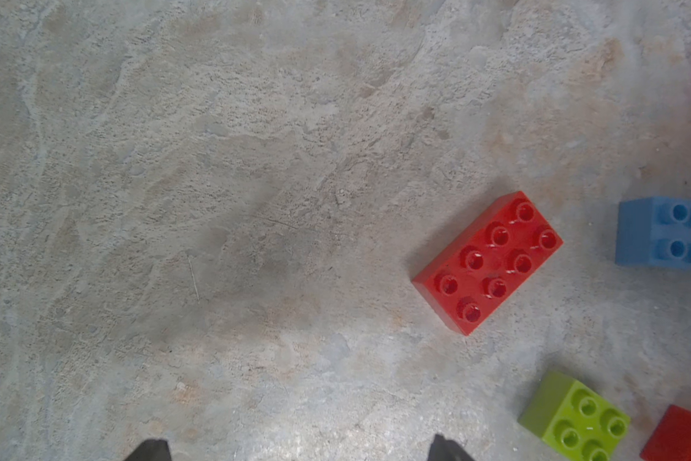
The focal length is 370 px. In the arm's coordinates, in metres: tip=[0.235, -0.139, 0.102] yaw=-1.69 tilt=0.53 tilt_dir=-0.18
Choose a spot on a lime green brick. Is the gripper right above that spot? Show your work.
Lime green brick: at (575, 421)
Where the gripper would land: (295, 361)
Error right in the image: about 0.130 m
Error up in the image: about -0.024 m
Image right, in the arm's axes = (cos(yaw), sin(yaw)) = (cos(-1.69), sin(-1.69)) = (-0.119, -0.993)
Image up, in the arm's axes = (-sin(yaw), cos(yaw)) = (0.993, -0.119)
Move = error right * image right + error up * image up = 0.130 * (-0.119, -0.993) + (-0.024) * (0.993, -0.119) = (-0.039, -0.126) m
New position = tip + move = (0.235, -0.139) + (-0.039, -0.126) = (0.196, -0.265) m
Length of the move = sqrt((-0.039)^2 + (-0.126)^2) = 0.132 m
Lined up (within 0.02 m)? 0.132 >= 0.02, so no
